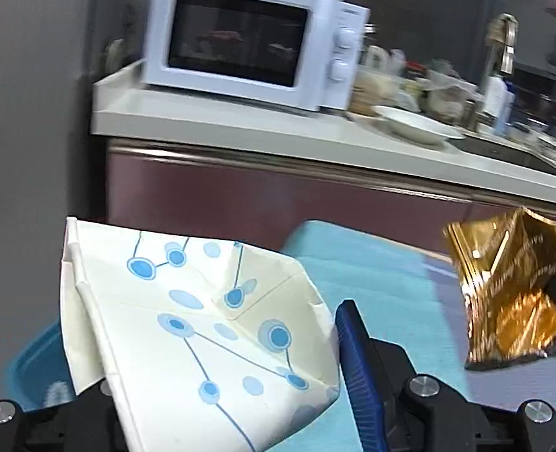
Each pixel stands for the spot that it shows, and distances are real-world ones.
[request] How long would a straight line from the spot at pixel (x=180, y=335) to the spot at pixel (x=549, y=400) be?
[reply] 15.6 in.
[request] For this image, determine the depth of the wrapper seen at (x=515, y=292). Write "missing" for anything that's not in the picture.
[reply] 7.4 in.
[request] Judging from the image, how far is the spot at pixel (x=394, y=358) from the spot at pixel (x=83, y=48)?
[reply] 23.3 in.
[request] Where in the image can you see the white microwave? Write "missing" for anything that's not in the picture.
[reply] (x=258, y=38)
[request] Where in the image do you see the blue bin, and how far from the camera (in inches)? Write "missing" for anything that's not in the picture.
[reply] (x=39, y=362), 13.2 in
